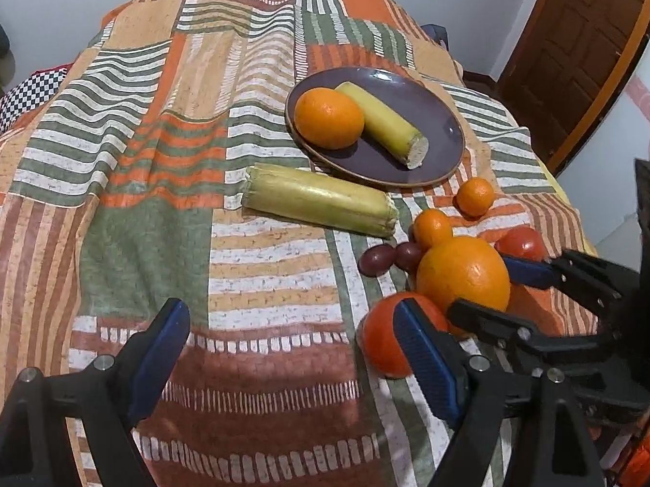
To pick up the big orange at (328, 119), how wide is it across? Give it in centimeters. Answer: 6.2
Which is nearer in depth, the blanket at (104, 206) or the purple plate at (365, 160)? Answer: blanket
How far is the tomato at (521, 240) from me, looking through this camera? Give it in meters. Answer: 0.190
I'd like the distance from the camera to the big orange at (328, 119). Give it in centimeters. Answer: 23.5
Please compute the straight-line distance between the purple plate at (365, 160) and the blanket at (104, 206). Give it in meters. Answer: 0.234
